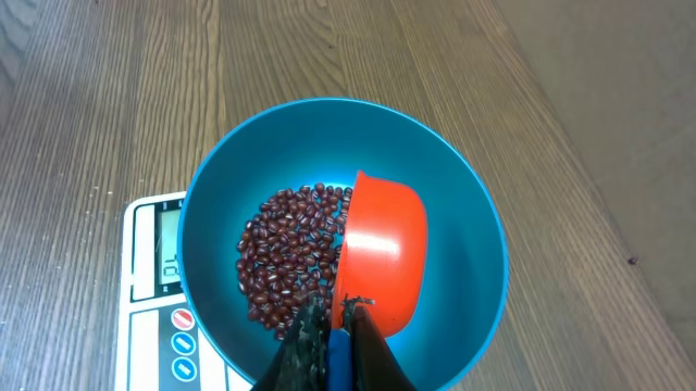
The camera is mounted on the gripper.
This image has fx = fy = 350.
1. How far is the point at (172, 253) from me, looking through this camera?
9.3 inches
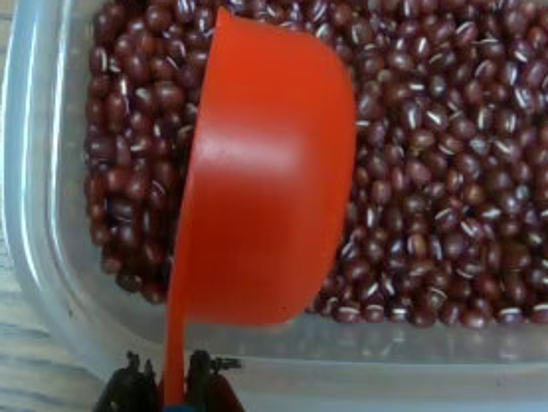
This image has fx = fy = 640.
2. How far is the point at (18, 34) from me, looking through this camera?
4.4 inches
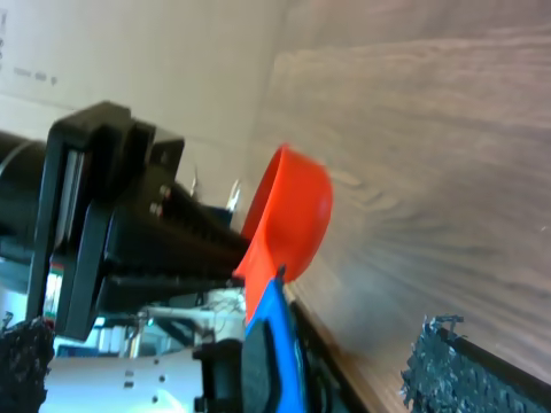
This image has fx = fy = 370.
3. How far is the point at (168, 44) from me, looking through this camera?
29.5 inches
